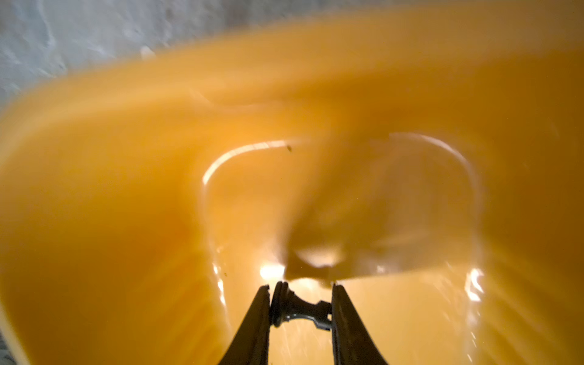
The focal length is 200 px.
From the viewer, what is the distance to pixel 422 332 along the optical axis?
0.10 m

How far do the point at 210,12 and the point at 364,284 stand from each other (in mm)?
137

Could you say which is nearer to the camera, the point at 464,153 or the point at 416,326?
the point at 464,153

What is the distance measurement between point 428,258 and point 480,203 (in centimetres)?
3.1

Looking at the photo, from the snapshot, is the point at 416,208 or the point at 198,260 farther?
the point at 198,260

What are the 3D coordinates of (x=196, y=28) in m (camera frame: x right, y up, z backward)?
(-0.045, 0.062, -0.089)

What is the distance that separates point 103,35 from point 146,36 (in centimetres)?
2.3

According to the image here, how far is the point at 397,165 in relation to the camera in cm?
8.7

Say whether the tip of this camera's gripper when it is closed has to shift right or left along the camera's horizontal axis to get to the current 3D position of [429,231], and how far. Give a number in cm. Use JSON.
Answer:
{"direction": "right", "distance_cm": 5.8}

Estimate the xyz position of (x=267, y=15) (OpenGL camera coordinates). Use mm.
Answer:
(-14, 62, -83)

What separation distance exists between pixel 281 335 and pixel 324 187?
9.0cm

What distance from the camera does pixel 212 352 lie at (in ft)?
0.37

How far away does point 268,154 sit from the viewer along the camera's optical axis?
0.10m

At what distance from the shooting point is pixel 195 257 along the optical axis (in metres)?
0.11

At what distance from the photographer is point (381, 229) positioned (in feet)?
0.31

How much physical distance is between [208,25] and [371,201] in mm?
101

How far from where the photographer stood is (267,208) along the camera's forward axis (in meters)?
0.10

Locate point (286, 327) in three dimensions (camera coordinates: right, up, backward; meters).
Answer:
(-0.008, -0.080, -0.119)

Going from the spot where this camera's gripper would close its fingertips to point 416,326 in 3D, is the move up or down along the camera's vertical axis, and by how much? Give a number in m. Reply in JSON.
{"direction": "down", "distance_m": 0.019}

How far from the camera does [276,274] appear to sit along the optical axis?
0.11 m

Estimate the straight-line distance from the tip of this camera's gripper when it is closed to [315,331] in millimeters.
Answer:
37

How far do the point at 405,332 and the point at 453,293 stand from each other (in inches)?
1.20

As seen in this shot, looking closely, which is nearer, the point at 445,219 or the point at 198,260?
the point at 445,219

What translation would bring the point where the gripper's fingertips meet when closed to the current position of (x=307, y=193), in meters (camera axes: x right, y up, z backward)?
(0.004, 0.044, -0.003)

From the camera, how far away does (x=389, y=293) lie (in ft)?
0.34
